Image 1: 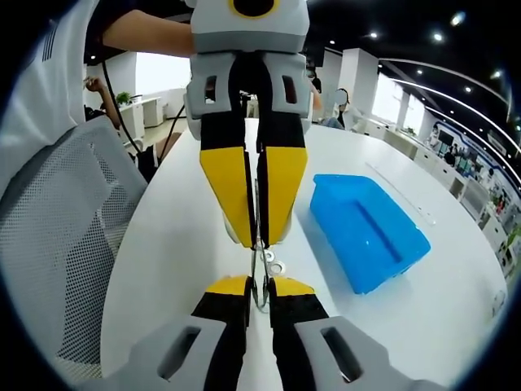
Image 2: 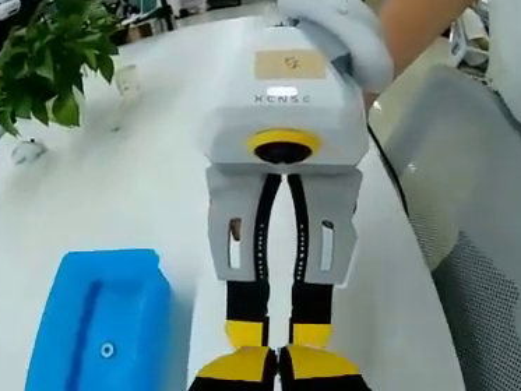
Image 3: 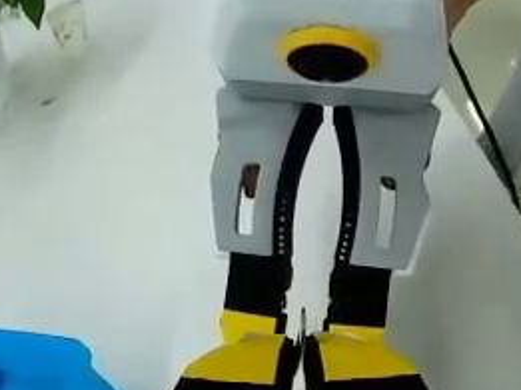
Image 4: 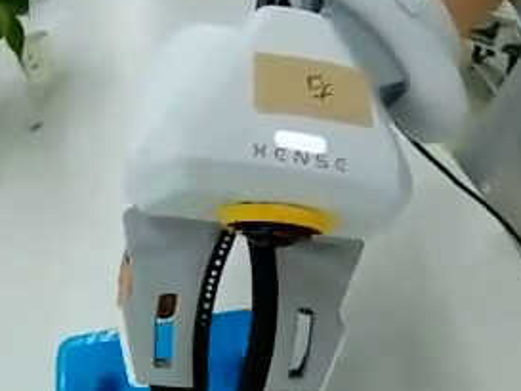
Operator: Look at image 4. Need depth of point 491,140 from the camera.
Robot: About 38.7 cm.
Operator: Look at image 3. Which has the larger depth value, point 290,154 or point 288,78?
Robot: Point 290,154.
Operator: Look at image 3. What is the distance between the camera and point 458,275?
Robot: About 23.4 cm.
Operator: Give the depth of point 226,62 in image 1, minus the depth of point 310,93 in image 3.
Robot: -5.6 cm.
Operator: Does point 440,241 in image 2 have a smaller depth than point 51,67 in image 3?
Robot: Yes.
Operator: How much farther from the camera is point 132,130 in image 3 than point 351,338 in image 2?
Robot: 19.3 cm.
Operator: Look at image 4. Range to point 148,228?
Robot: About 13.3 cm.
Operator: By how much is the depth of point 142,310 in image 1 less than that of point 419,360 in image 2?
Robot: 8.9 cm.
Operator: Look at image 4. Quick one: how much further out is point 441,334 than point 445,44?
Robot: About 17.4 cm.
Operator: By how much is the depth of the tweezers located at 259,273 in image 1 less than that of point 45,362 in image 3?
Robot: 3.8 cm.
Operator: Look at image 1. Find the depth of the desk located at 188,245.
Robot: About 17.7 cm.
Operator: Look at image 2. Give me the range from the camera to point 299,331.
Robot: About 13.9 cm.
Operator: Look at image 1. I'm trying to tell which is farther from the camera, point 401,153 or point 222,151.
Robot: Point 401,153.
